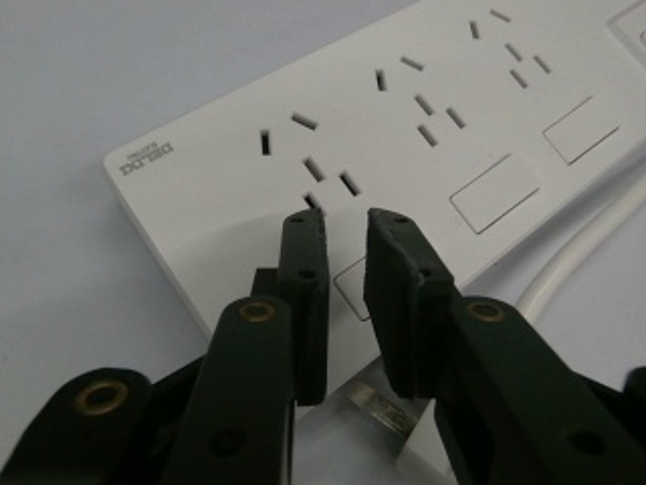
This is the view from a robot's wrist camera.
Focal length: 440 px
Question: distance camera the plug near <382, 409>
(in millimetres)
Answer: It's 125 mm away.

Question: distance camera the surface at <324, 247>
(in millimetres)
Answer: It's 89 mm away.

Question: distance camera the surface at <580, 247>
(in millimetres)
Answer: It's 142 mm away.

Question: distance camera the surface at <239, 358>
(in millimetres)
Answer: It's 60 mm away.

